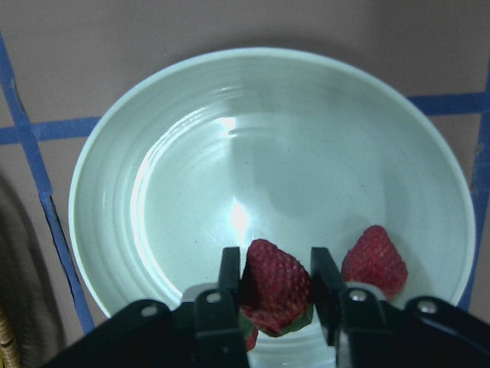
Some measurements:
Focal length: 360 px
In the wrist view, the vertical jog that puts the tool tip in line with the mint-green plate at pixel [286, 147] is five centimetres up.
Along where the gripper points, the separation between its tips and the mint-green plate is three centimetres.
